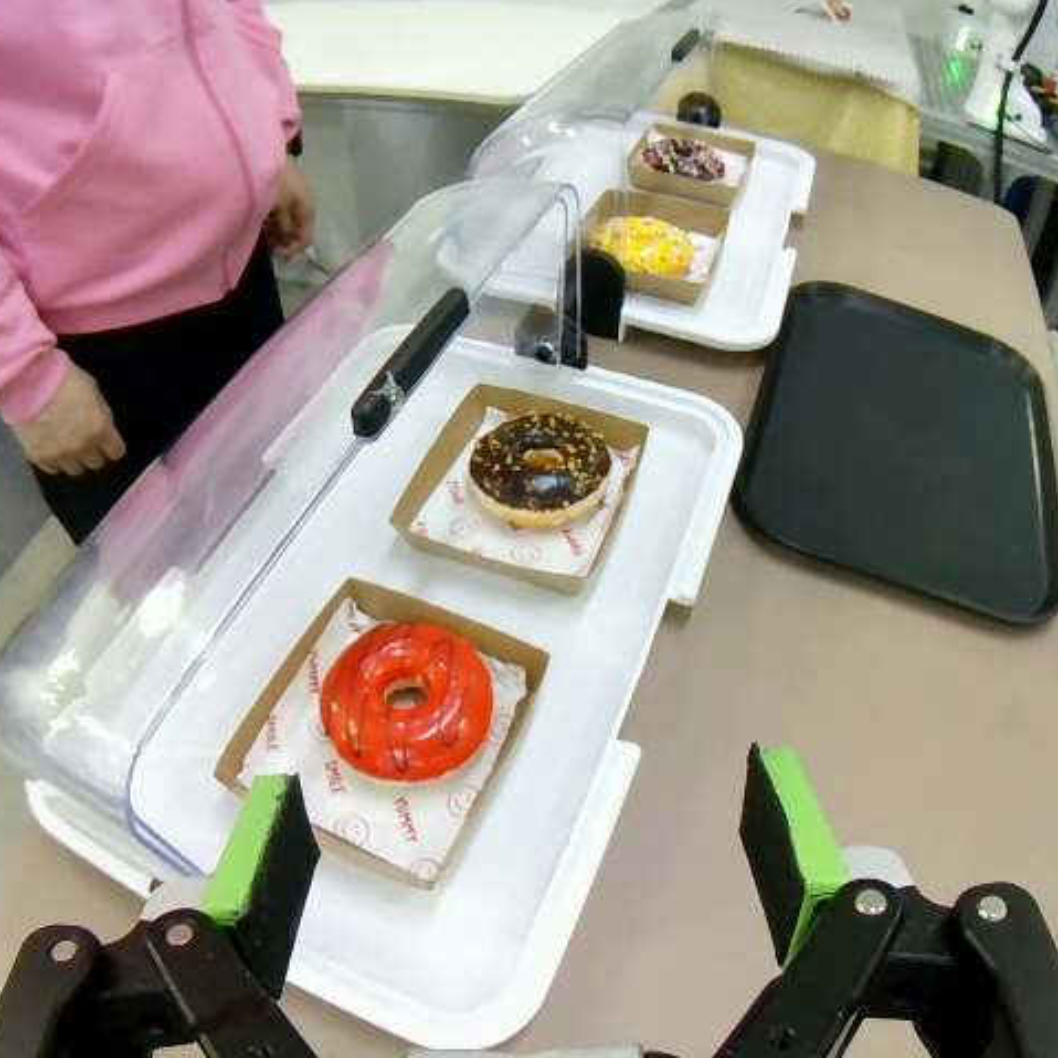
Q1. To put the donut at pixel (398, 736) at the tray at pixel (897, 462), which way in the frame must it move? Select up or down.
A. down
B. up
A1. B

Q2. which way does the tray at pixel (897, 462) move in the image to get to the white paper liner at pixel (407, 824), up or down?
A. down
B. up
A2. A

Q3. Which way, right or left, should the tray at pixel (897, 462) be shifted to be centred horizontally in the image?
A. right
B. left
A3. B

